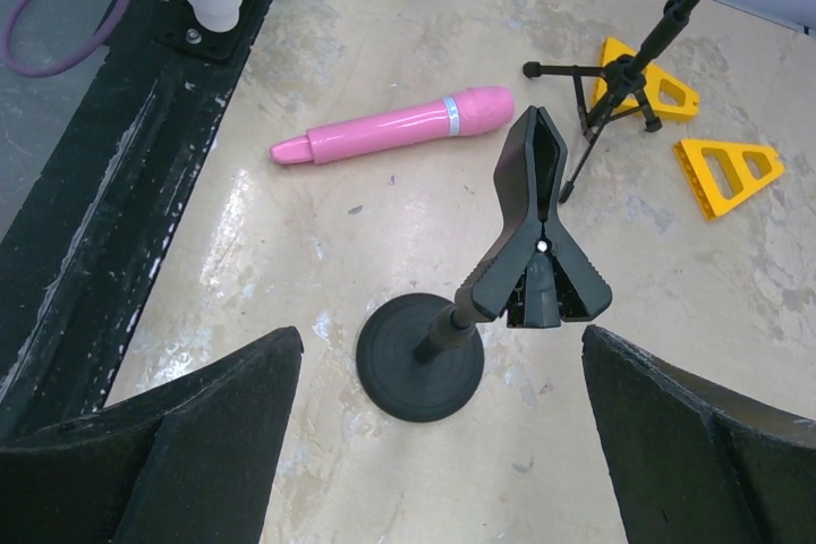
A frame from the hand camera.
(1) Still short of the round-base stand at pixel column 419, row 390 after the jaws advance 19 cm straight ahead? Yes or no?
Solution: no
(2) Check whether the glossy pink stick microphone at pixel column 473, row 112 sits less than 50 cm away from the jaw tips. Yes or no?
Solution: yes
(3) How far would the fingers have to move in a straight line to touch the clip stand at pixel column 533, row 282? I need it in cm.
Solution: approx. 4.7 cm
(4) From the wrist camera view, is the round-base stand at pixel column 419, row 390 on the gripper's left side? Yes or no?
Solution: yes
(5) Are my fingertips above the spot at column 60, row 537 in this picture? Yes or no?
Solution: yes
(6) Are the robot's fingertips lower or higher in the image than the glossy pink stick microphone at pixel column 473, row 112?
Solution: lower
